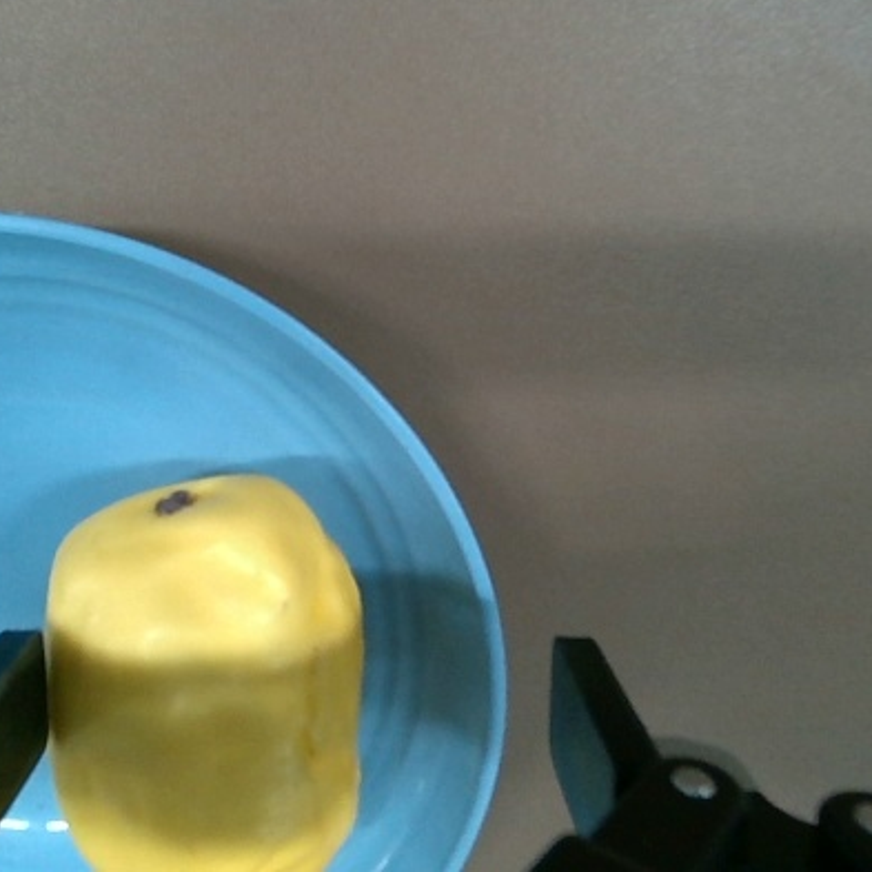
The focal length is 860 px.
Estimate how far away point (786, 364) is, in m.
0.18
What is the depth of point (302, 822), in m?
0.15
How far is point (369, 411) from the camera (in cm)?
16.3
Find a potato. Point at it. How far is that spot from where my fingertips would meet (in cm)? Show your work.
Where the fingertips would meet: at (306, 655), depth ≈ 16.4 cm
Potato: at (209, 693), depth ≈ 14.1 cm
Ahead = object depth - fingertip depth = 14.1 - 16.4 = -2.3 cm
Right of the fingertips ≈ -1.4 cm
Down from the fingertips ≈ -0.2 cm
Straight-line distance = √(ahead² + right² + down²) = √((-2.3)² + (-1.4)² + (-0.2)²) = 2.7 cm
